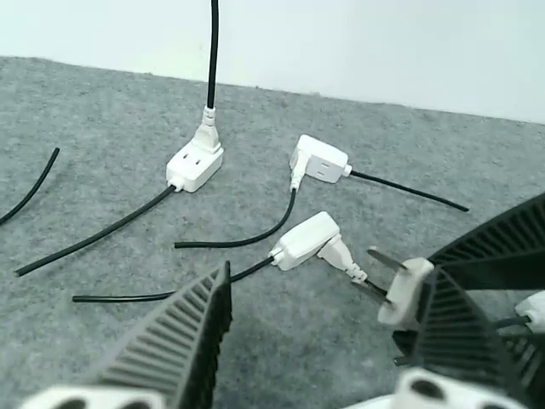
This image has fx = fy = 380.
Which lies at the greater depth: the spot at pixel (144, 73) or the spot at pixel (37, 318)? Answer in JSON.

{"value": "spot at pixel (144, 73)"}

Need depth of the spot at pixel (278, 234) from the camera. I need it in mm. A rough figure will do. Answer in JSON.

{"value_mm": 281}

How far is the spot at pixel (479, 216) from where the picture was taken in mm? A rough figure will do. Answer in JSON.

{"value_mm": 348}

